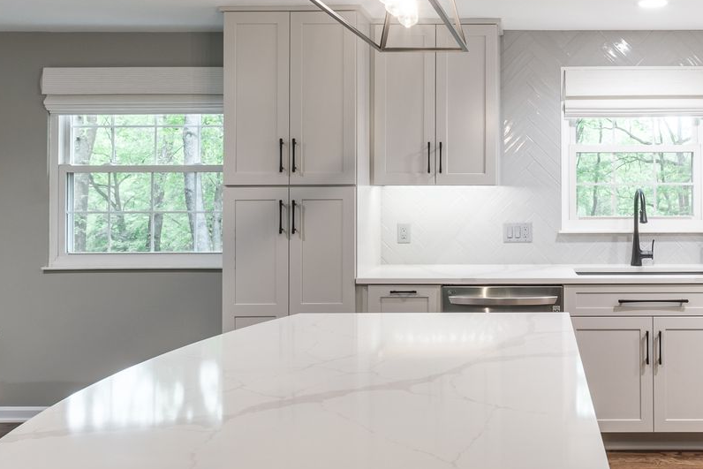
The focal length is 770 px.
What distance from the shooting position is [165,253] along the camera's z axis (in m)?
5.05

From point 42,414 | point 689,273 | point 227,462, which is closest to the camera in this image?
point 227,462

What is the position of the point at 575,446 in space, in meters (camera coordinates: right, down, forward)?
(0.36, 0.34, 1.18)

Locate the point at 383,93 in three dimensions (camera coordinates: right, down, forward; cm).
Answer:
(21, -78, 431)

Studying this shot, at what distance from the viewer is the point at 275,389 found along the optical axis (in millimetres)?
1704

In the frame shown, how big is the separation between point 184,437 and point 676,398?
3040 millimetres

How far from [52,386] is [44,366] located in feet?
0.43

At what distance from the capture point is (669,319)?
3.68 meters

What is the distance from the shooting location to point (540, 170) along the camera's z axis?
14.7ft

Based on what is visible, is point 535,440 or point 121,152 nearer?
point 535,440

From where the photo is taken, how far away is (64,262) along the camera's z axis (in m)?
5.12

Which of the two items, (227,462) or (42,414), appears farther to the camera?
(42,414)

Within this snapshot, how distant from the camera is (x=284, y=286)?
13.6ft

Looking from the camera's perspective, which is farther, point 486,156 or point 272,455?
point 486,156

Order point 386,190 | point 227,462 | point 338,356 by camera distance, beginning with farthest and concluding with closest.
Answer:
point 386,190
point 338,356
point 227,462

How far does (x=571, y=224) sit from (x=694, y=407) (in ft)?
4.29

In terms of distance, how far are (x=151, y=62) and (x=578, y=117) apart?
8.36 feet

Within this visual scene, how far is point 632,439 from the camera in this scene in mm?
3820

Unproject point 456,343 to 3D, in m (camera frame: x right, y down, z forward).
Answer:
(0.30, 0.31, 2.15)

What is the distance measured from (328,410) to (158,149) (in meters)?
3.80

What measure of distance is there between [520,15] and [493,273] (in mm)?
1410

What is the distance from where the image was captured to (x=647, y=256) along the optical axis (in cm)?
426

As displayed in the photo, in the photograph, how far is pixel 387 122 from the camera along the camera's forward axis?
431cm
